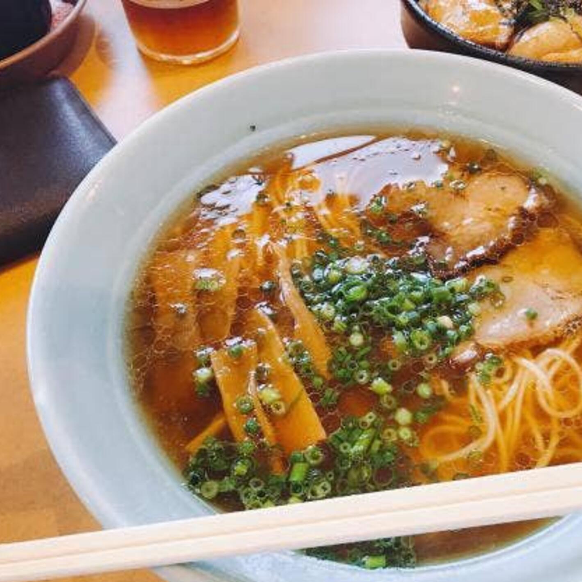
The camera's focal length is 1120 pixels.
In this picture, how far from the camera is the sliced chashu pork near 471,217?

About 0.349 m

